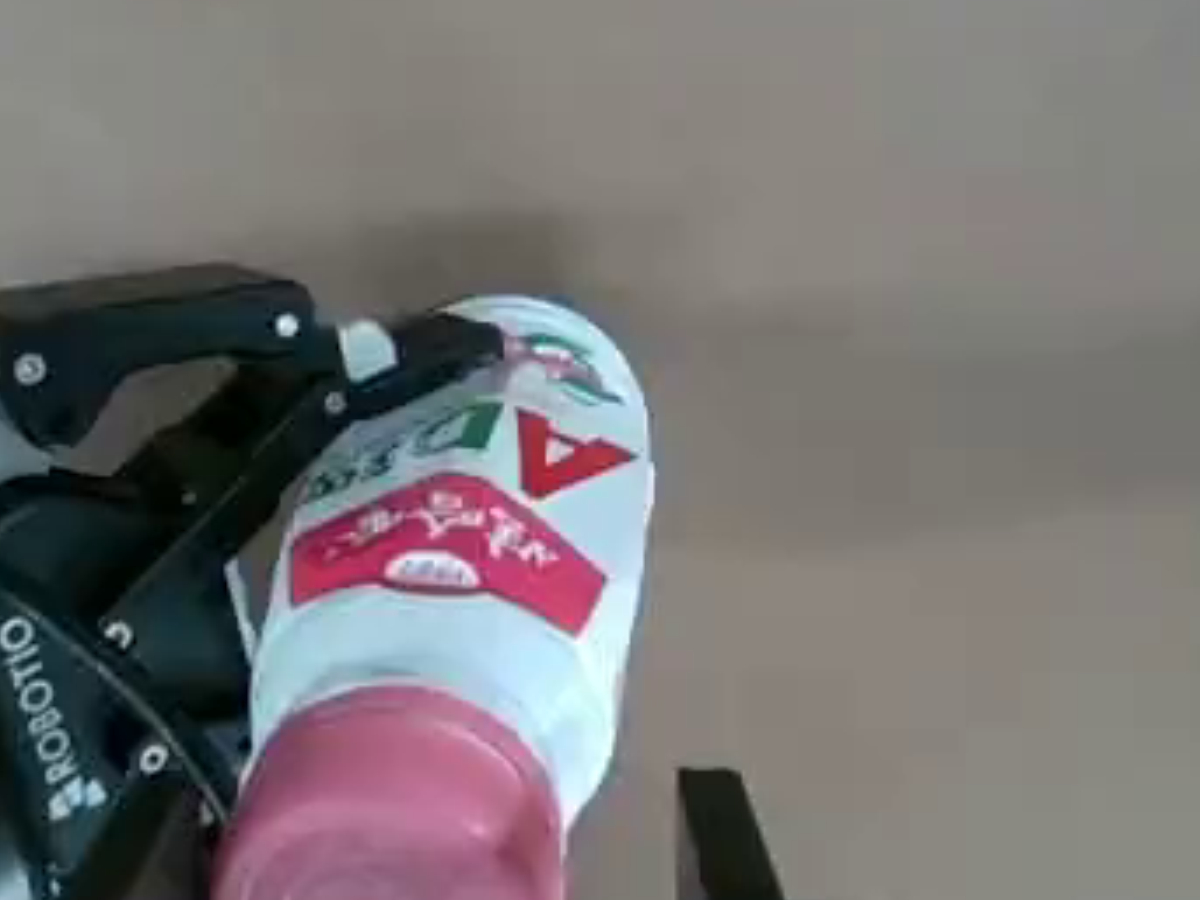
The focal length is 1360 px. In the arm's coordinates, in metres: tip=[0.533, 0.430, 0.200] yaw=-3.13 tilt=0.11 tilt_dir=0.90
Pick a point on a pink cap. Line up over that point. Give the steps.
Pink cap: at (386, 873)
Where the gripper would land: (449, 817)
Offset right in the image ≈ -0.006 m
Offset up in the image ≈ -0.003 m
Image right, in the arm's axes = (cos(yaw), sin(yaw)) = (cos(-3.13), sin(-3.13)) = (-1.000, -0.012)
Image up, in the arm's axes = (-sin(yaw), cos(yaw)) = (0.012, -1.000)
Move = offset right × image right + offset up × image up = -0.006 × (-1.000, -0.012) + (-0.003) × (0.012, -1.000) = (0.006, 0.003) m
Goal = tip + move = (0.533, 0.430) + (0.006, 0.003) = (0.539, 0.433) m
Distance to move = √(0.006² + 0.003²) = 0.007 m
Lined up to begin with (within 0.02 m)? 0.007 < 0.02, so yes
